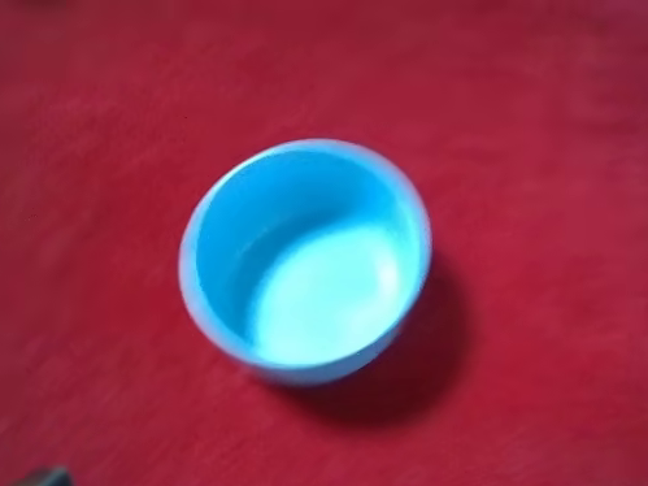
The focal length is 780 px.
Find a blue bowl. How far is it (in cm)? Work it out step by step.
Pixel: (191, 267)
Edge pixels: (205, 196), (406, 316)
Apparent span = √((406 - 205)² + (316 - 196)²) = 234 px
True span ≈ 11.5 cm
Depth = focal length × true span / apparent span = 780 × 11.5 / 234 = 38.3 cm
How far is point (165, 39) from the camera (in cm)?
48.3
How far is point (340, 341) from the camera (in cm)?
41.0
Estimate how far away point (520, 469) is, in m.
0.392
